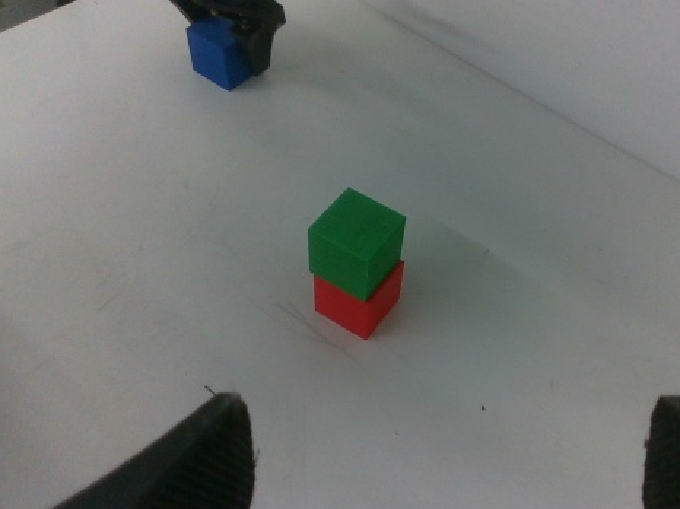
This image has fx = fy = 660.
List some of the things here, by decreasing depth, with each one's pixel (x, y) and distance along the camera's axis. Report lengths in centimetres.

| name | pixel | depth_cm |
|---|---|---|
| red cube | [358, 317] | 49.8 |
| green cube | [356, 242] | 44.5 |

